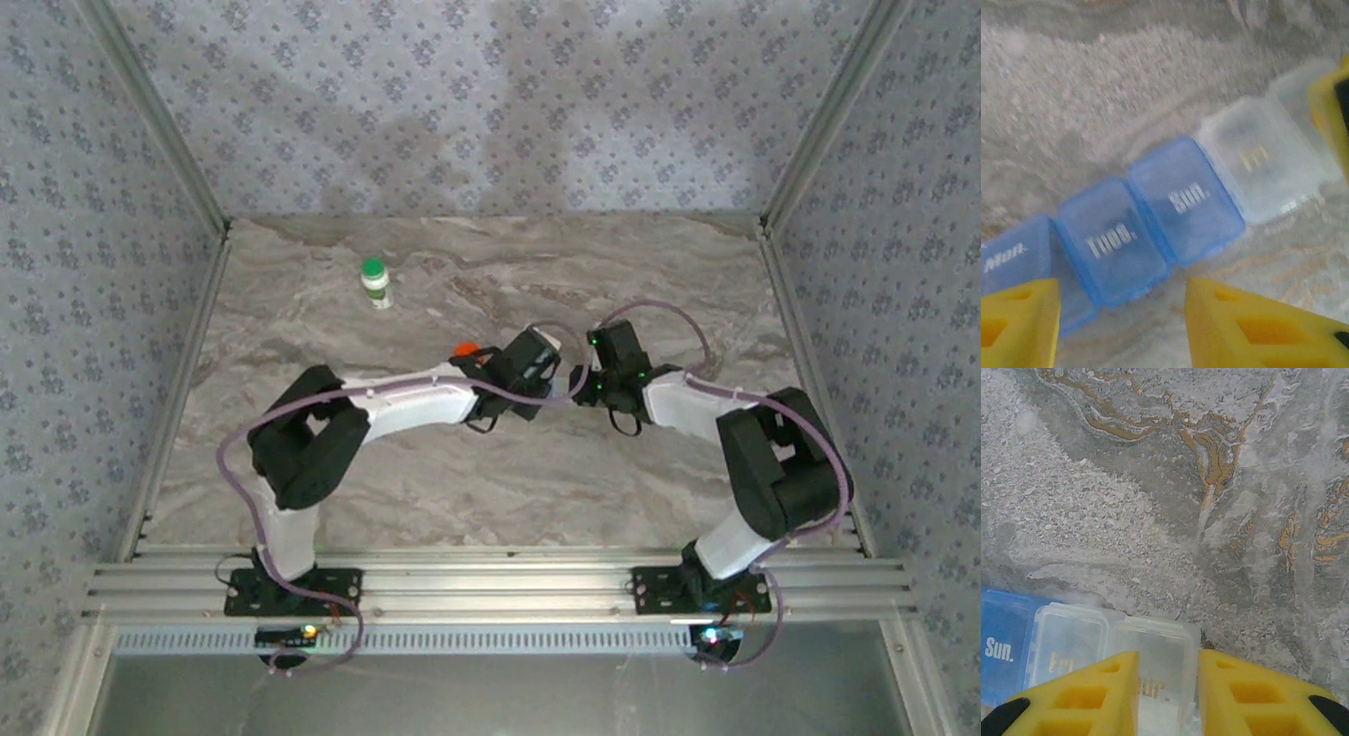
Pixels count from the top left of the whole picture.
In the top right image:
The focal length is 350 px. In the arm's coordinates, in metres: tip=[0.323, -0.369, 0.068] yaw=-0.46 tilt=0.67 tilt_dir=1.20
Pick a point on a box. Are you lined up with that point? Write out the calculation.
Box: pixel (1180, 200)
Where the gripper would land, going straight down: (1127, 286)
Offset right in the image: about 0.018 m
Offset up in the image: about 0.028 m
Image right, in the arm's axes = (cos(yaw), sin(yaw)) = (cos(-0.46), sin(-0.46)) = (0.896, -0.444)
Image up, in the arm's axes = (-sin(yaw), cos(yaw)) = (0.444, 0.896)
Move = offset right * image right + offset up * image up = 0.018 * (0.896, -0.444) + 0.028 * (0.444, 0.896) = (0.029, 0.017) m
Target = tip + move = (0.323, -0.369) + (0.029, 0.017) = (0.352, -0.352) m
Distance to move = sqrt(0.029^2 + 0.017^2) = 0.034 m
Lined up (within 0.02 m)? 0.034 >= 0.02, so no
